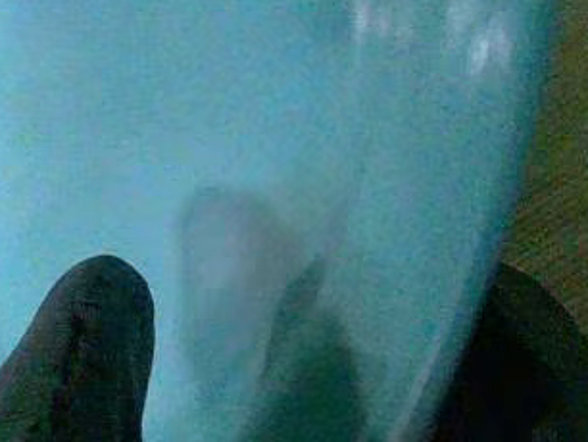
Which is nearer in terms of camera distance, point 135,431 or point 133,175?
point 135,431

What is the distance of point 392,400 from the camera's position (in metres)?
0.069

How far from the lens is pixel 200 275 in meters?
0.123

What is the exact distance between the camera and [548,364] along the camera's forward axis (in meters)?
0.071

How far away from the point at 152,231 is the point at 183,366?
2.7 cm

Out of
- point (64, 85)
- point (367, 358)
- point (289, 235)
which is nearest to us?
point (367, 358)

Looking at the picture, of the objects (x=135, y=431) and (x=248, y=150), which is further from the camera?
(x=248, y=150)

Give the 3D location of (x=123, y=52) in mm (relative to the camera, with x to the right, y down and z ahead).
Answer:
(-34, -33, 151)

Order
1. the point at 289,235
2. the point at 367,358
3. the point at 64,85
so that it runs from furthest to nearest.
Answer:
the point at 64,85 > the point at 289,235 > the point at 367,358

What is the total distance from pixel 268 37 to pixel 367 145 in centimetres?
3.4

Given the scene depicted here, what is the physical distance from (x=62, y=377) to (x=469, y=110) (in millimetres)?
44

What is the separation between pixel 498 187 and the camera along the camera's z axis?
66mm

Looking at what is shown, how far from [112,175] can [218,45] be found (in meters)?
0.034

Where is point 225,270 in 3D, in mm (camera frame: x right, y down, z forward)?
(-11, 8, 120)

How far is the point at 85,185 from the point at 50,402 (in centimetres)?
9.1

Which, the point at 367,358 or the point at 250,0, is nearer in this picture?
the point at 367,358

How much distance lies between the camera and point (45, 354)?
0.240 ft

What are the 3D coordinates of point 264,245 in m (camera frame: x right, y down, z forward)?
(-0.005, 0.004, 0.115)

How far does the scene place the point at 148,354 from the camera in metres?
0.090

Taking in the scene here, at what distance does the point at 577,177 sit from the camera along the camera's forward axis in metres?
0.111

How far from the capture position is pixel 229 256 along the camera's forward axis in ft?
0.395

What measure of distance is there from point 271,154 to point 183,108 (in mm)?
24

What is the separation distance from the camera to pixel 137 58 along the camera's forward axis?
147mm
